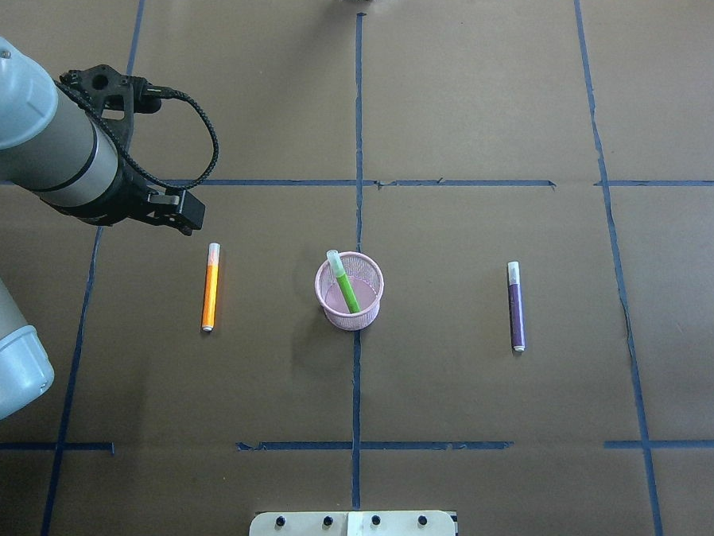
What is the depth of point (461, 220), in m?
0.880
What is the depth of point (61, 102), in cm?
38.7
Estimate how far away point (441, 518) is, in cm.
71.0
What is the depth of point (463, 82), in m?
0.971
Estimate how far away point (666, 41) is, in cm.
99.7
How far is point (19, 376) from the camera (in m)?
0.379
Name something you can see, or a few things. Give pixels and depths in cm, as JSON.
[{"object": "orange highlighter pen", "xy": [208, 318], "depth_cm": 80.9}, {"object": "purple highlighter pen", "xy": [514, 272], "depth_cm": 83.9}]
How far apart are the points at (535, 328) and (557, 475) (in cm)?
20.1
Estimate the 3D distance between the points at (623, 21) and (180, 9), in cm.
81.2
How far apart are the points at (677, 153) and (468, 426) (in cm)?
57.2
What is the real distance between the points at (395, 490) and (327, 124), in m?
0.576
